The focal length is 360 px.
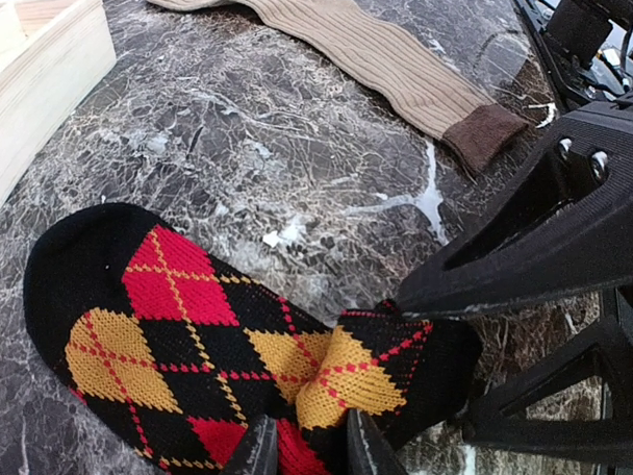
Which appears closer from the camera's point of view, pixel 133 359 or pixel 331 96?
pixel 133 359

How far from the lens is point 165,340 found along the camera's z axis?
0.108m

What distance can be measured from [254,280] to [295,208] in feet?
0.129

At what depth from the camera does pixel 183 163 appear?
0.153 metres

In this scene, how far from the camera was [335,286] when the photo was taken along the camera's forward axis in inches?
5.36

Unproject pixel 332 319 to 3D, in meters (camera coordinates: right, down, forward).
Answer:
(0.006, 0.030, 0.130)

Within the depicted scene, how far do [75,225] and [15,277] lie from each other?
0.046m

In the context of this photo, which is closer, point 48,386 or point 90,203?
point 48,386

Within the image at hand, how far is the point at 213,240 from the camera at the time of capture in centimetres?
13.8

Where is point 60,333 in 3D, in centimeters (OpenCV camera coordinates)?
(-8.9, 3.3, 9.9)

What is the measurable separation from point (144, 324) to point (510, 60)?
33.1cm

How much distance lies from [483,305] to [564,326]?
0.344 feet

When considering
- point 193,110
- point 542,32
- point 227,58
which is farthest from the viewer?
point 542,32

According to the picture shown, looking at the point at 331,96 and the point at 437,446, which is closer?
the point at 437,446

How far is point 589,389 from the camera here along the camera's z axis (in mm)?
128

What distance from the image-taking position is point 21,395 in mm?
94

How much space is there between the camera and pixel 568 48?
26.7 centimetres

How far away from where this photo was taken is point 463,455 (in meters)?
0.110

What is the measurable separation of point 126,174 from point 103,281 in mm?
59

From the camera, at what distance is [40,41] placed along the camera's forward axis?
11.5 cm

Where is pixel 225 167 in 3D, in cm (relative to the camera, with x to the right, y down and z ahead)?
(-4.1, -3.2, 15.5)

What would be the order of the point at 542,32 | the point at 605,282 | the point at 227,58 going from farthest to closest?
the point at 542,32
the point at 227,58
the point at 605,282

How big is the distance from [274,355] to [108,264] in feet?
0.220
